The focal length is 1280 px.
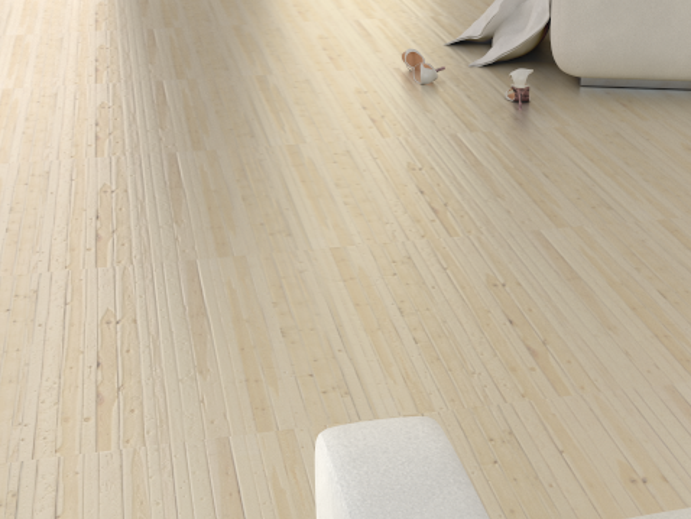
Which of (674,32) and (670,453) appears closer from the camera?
(670,453)

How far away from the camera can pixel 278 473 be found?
2311 mm

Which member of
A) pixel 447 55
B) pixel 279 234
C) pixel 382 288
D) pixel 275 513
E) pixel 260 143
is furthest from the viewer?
pixel 447 55

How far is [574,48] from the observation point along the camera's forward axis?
458cm

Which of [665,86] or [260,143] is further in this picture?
[665,86]

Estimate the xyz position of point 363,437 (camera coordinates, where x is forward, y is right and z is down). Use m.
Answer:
(1.31, 0.02, 0.18)

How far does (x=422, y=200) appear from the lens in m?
3.62

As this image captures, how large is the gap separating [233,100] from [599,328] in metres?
2.17

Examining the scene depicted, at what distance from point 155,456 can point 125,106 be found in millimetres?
2405

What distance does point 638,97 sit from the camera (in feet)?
15.0

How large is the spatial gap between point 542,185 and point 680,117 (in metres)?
0.89

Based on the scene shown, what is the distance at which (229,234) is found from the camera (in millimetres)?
3410

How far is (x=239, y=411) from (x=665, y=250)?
128 centimetres

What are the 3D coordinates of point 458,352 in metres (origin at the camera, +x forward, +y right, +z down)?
(2.74, 0.24, 0.20)

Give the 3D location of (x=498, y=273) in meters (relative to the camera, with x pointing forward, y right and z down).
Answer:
(3.12, 0.37, 0.04)

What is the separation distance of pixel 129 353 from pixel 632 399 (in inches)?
42.0

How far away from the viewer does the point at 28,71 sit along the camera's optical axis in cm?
505

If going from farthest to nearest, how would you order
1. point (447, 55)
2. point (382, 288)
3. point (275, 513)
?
1. point (447, 55)
2. point (382, 288)
3. point (275, 513)

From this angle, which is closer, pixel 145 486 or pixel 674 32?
pixel 145 486

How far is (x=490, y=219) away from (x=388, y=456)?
2.26 meters

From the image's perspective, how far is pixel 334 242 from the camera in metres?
3.35

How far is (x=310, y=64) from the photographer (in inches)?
201

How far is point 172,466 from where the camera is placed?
2.35 metres
